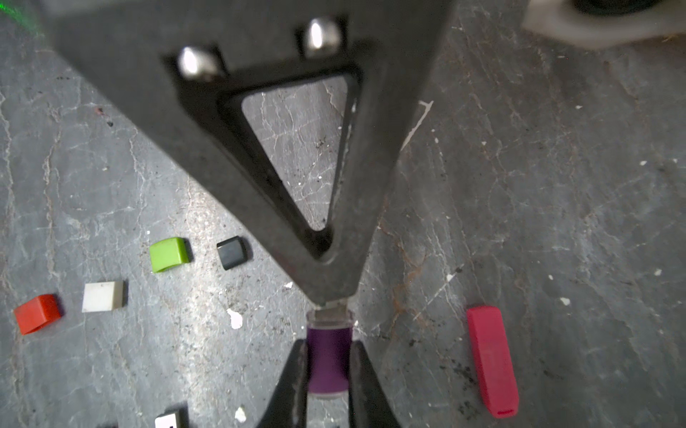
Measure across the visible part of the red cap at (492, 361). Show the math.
Actual span ≈ 2.1 cm
Opposite edges: (475, 365), (510, 358)
Span in the image = √((510 - 475)² + (365 - 358)²) = 36 px
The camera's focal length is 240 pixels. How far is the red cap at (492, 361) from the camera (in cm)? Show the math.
Depth = focal length × actual span / span in the image = 240 × 2.1 / 36 = 14.0 cm
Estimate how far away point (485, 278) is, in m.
0.160
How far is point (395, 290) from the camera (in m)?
0.157
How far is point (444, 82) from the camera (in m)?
0.178
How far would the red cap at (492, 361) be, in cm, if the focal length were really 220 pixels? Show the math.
Depth = focal length × actual span / span in the image = 220 × 2.1 / 36 = 12.8 cm
